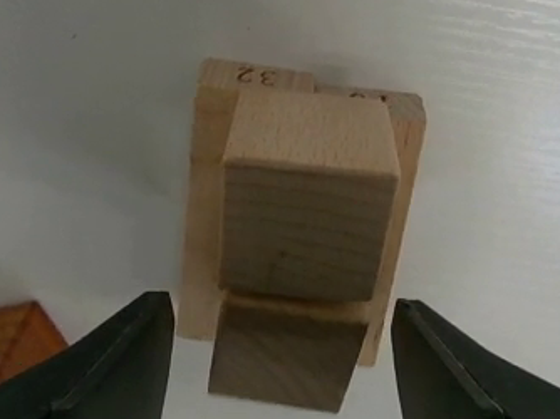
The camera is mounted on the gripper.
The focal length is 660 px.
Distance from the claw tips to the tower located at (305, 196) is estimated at 4.5 cm.
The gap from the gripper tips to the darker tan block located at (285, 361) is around 2.3 cm.
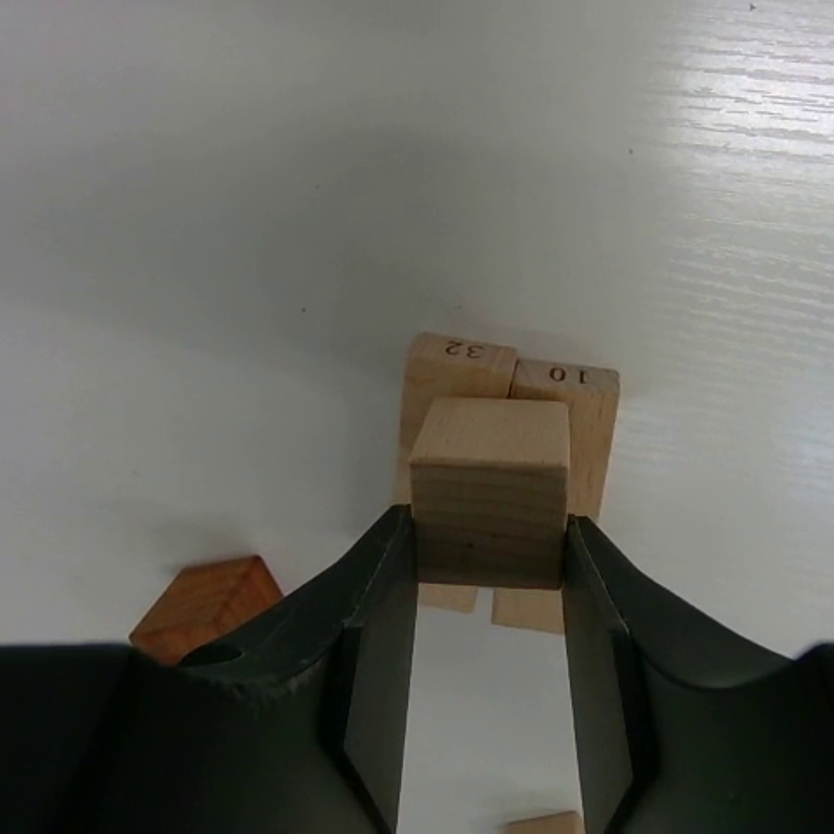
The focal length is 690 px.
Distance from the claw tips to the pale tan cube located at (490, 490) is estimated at 2.0 cm.
